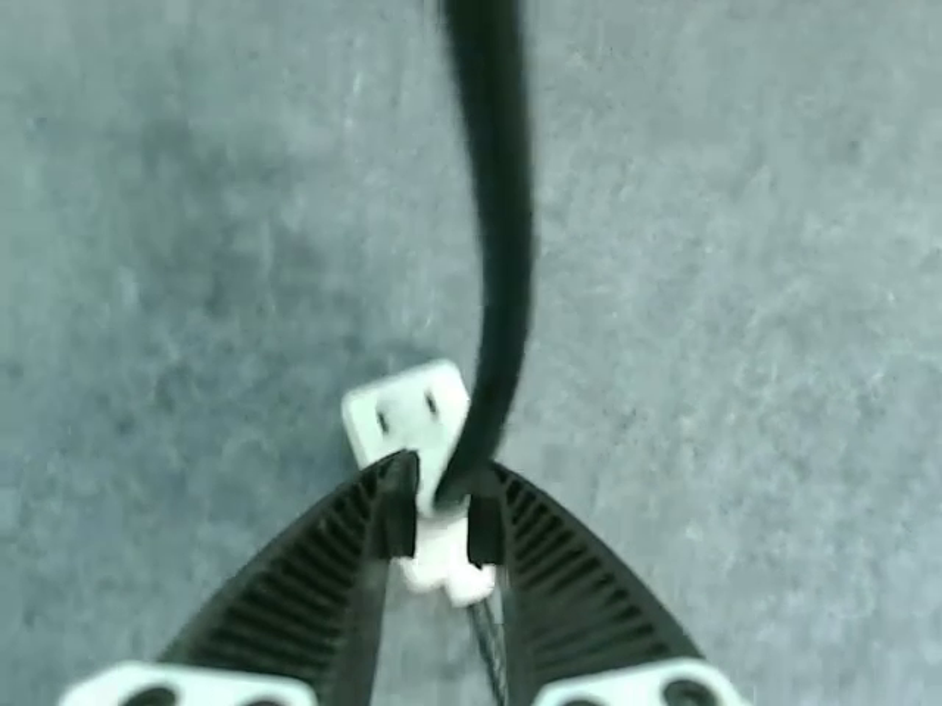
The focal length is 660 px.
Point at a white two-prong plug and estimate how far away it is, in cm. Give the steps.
Pixel: (408, 416)
Edge pixels: (394, 375), (470, 604)
Size in the image = sqrt((470 - 394)^2 + (604 - 375)^2) = 241 px
Physical size: about 5.5 cm
Depth = focal length * physical size / size in the image = 660 * 5.5 / 241 = 15.1 cm
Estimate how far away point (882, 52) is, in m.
0.182
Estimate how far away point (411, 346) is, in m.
0.159
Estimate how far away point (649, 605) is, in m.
0.088
